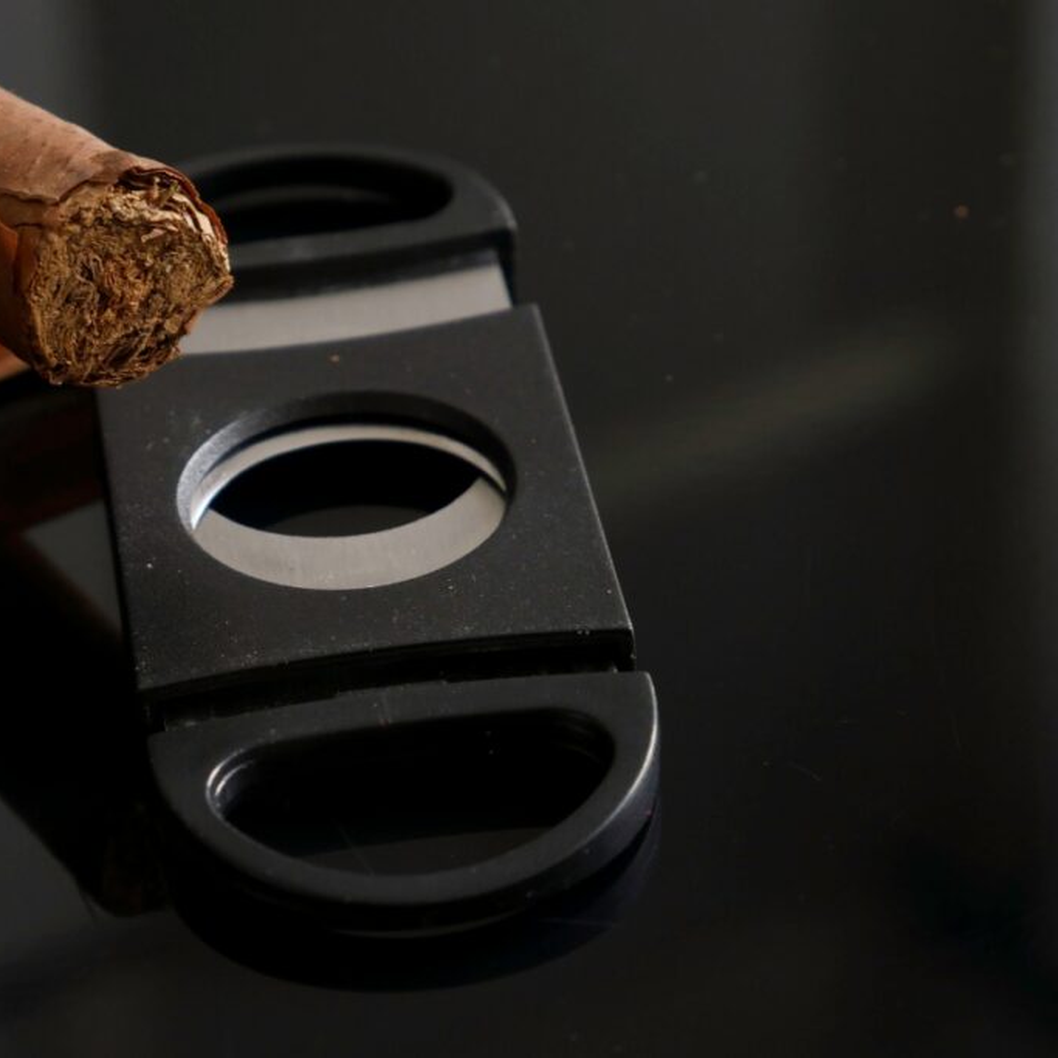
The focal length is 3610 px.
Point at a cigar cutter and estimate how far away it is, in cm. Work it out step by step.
Position in the image: (377, 563)
Opposite edges: (307, 149), (434, 924)
Span in the image = √((434 − 307)² + (924 − 149)²) = 785 px
Actual span ≈ 6.5 cm
Distance from the camera = focal length × actual span / span in the image = 3610 × 6.5 / 785 = 29.9 cm
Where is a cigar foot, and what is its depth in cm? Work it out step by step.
Position in the image: (121, 279)
Opposite edges: (47, 378), (188, 192)
Span in the image = √((188 − 47)² + (378 − 192)²) = 233 px
Actual span ≈ 1.9 cm
Distance from the camera = focal length × actual span / span in the image = 3610 × 1.9 / 233 = 29.4 cm
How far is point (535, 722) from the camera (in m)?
0.288
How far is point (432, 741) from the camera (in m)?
0.289
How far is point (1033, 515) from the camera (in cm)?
32.5
